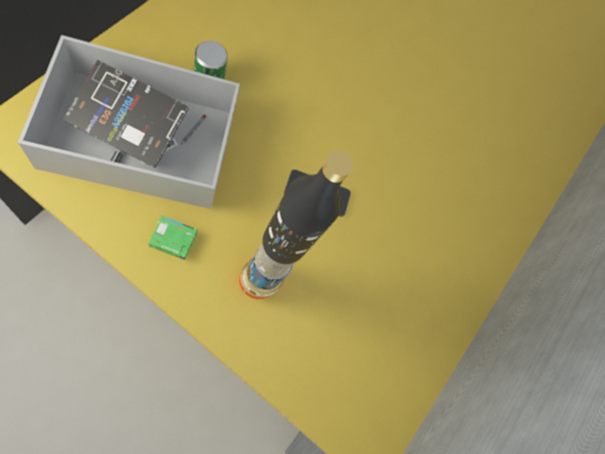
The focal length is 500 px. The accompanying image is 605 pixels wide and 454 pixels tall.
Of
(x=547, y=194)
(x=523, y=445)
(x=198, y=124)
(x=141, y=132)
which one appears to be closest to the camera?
(x=523, y=445)

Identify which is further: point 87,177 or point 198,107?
point 198,107

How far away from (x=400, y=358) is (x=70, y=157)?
815 millimetres

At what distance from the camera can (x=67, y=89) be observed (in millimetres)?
1127

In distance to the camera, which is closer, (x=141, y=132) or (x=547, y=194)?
(x=141, y=132)

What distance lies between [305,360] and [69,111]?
723 mm

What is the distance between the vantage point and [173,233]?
41.59 inches

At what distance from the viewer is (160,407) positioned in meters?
1.814

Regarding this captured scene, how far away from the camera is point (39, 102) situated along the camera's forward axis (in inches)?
38.90

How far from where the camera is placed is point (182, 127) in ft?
3.823

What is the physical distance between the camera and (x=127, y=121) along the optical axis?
1036 millimetres

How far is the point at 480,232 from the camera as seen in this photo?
49.97 inches

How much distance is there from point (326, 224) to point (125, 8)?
120.4 centimetres

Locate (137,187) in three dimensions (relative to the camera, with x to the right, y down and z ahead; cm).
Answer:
(-35.5, -8.5, 106.8)

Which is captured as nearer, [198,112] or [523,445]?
[523,445]

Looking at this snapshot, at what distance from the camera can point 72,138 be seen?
3.593 feet

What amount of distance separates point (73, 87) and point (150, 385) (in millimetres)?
1141

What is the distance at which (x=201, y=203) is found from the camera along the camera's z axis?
43.25 inches

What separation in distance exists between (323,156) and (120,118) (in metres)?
0.478

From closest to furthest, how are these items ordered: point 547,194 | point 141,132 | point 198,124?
point 141,132 < point 198,124 < point 547,194

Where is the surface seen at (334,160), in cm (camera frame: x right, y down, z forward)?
(3.4, -7.2, 53.8)

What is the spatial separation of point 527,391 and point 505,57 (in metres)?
1.041

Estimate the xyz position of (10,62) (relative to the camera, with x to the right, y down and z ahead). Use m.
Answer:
(-0.739, -0.416, 1.256)
